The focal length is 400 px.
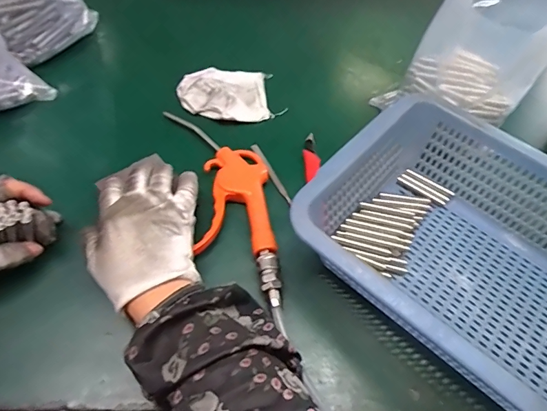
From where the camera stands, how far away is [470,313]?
370 mm

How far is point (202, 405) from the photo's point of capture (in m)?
0.282

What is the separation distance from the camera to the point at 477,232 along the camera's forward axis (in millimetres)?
420

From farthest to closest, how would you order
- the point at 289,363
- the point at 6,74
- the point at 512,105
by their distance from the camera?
the point at 6,74 > the point at 512,105 > the point at 289,363

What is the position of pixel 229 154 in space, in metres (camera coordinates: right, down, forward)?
(-0.049, -0.059, 0.463)

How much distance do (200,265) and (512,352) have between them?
298mm

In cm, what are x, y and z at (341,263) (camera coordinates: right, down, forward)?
(5.8, 4.7, 33.1)

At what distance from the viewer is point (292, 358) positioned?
1.092ft

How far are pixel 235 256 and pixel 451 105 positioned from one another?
275 millimetres

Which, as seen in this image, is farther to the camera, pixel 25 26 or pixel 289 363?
pixel 25 26

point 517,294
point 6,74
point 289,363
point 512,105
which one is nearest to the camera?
point 289,363

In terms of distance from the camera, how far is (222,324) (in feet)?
1.048

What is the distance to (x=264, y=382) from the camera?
0.288 m

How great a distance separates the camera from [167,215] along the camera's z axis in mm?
361

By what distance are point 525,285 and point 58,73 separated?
2.135ft

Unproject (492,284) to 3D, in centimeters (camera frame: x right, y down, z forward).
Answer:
(22.1, 7.9, 38.9)

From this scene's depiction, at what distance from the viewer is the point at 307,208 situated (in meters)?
0.326

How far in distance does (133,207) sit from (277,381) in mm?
190

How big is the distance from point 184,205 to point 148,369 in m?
0.140

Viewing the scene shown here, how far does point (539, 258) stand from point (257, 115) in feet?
1.200

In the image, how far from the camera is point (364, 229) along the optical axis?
39.7cm

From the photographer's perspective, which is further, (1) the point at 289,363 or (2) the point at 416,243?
(2) the point at 416,243

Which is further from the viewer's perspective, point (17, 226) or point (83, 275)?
point (83, 275)
